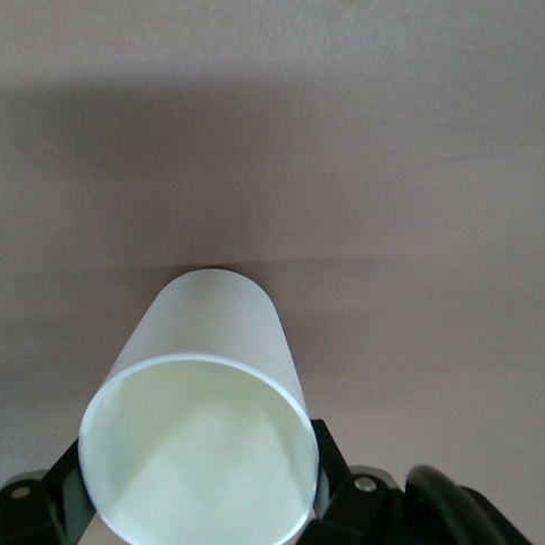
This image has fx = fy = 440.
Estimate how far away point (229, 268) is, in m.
0.19
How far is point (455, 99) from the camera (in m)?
0.16
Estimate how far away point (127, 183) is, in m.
0.17
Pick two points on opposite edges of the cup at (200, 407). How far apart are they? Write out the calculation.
True size: about 5.9 cm
Endpoints: (87, 407), (304, 407)
Apparent size = 304 - 87 = 217 px
